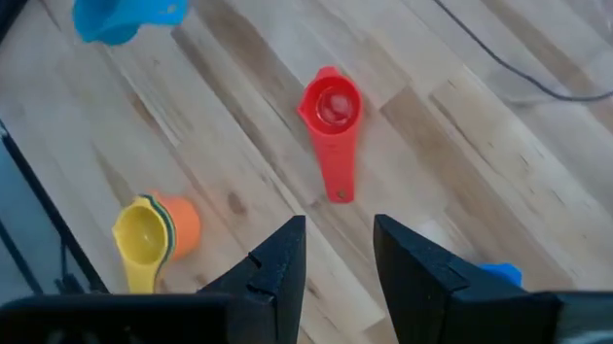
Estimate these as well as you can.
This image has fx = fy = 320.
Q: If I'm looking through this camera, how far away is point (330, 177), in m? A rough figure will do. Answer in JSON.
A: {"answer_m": 0.33}
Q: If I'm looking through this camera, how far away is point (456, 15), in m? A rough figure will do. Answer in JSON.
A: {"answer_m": 0.30}
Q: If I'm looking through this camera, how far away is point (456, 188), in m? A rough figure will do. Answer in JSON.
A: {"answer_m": 0.30}
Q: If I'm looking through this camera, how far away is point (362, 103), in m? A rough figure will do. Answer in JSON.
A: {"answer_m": 0.33}
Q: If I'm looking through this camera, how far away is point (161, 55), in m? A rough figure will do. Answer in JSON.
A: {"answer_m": 0.41}
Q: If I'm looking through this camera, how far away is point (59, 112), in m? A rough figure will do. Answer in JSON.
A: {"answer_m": 0.47}
